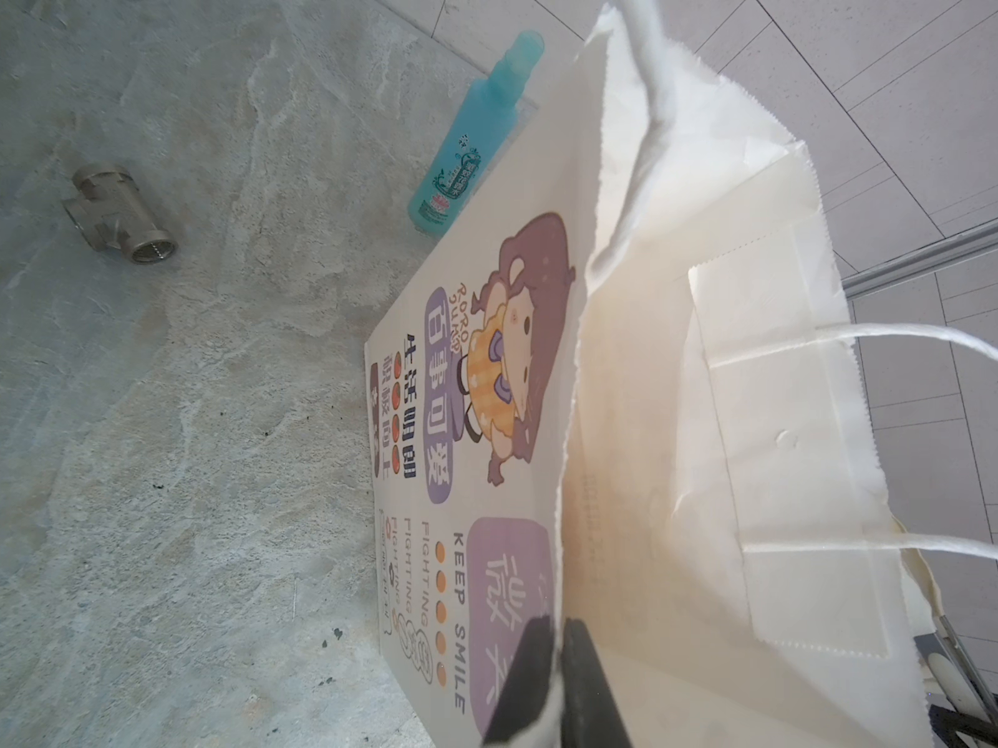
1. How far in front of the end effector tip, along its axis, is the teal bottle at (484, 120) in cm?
24.8 centimetres
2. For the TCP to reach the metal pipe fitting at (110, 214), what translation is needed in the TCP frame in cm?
left: 24.5 centimetres, then up: 6.8 centimetres, then forward: 19.5 centimetres
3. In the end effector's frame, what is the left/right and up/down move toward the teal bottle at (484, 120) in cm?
left: 3.8 centimetres, then up: 11.4 centimetres
